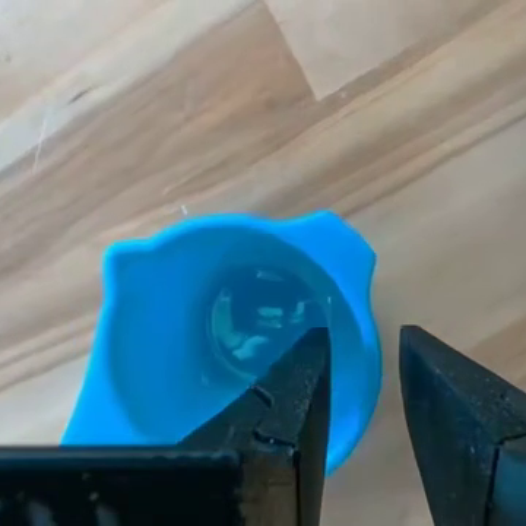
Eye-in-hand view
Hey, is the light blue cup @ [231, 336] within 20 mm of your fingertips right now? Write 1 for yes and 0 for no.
0
